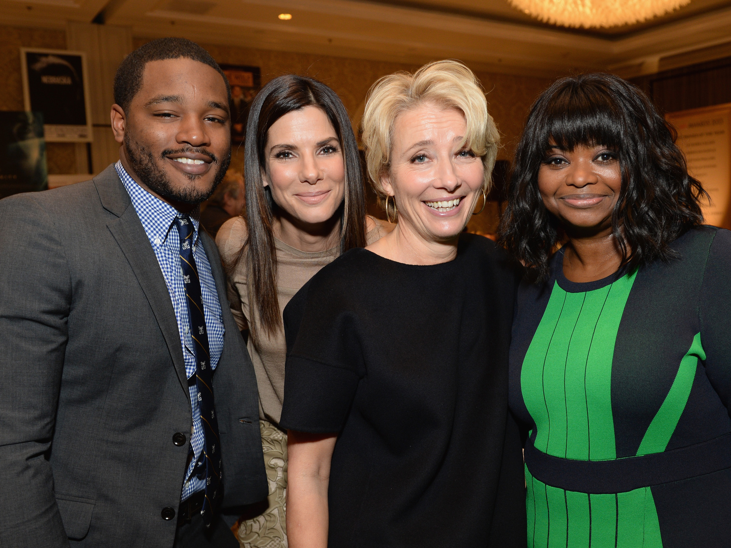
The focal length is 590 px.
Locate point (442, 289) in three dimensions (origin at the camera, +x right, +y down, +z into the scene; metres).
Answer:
(0.19, 0.04, 1.46)

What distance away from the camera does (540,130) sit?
1.46 metres

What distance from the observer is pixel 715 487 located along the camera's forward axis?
1296 millimetres

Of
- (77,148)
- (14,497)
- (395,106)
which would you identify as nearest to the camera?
(14,497)

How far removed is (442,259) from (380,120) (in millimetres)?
385

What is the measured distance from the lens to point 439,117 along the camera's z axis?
144 cm

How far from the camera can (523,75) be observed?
9.83m

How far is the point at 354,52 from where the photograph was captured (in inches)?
324

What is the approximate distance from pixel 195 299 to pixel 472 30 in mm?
7033

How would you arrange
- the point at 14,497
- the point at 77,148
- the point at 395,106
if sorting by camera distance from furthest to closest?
1. the point at 77,148
2. the point at 395,106
3. the point at 14,497

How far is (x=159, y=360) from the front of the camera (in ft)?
4.63

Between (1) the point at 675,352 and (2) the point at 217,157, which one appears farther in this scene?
(2) the point at 217,157

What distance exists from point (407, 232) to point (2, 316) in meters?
0.91

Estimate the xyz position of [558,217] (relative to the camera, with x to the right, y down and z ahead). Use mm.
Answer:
(500, -146, 1525)

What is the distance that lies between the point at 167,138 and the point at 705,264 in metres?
1.32

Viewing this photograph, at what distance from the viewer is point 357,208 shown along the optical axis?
1.94m

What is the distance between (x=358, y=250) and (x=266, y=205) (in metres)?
0.56

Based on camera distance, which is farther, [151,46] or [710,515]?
[151,46]

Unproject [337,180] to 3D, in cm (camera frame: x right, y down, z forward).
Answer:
(-9, -29, 187)

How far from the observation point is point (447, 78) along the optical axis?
1.45m

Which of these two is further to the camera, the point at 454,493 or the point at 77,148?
the point at 77,148

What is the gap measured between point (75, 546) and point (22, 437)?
32 centimetres

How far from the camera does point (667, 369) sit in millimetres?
1288
